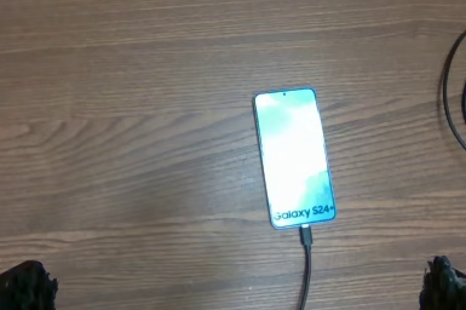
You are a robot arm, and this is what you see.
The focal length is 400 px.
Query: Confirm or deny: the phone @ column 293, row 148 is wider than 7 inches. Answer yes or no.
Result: no
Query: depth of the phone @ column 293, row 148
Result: 18.1 inches
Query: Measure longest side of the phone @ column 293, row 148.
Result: 6.1 inches
